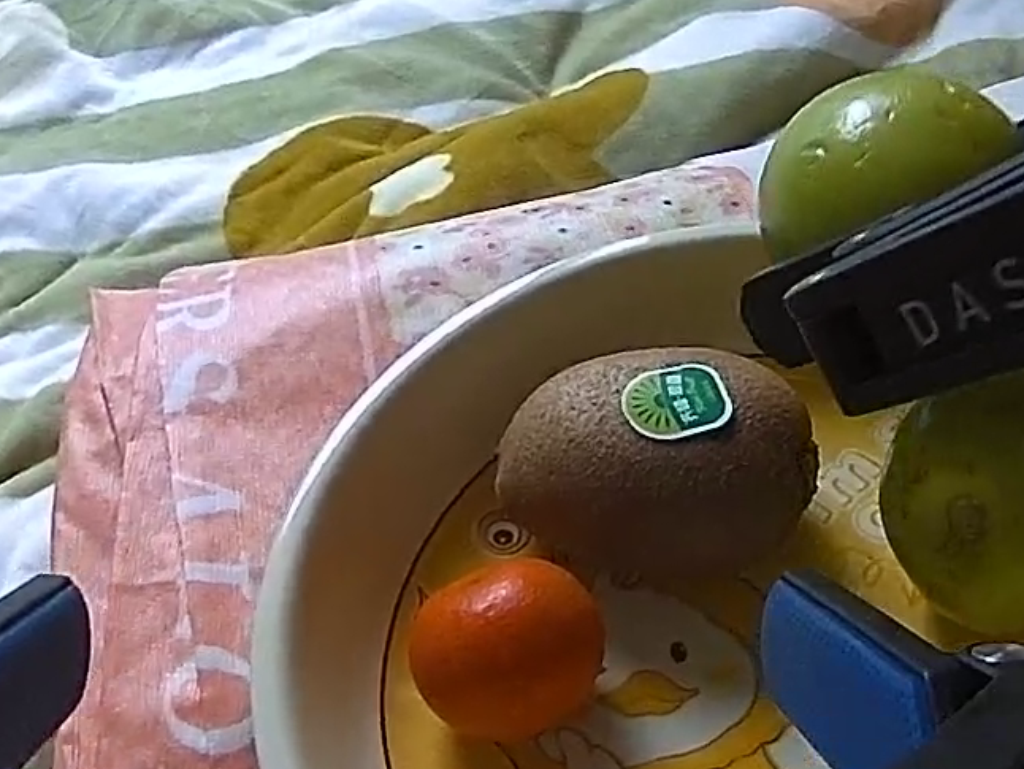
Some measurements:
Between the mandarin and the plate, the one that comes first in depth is the mandarin.
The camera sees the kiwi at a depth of 22 centimeters.
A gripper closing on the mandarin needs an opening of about 4 centimeters.
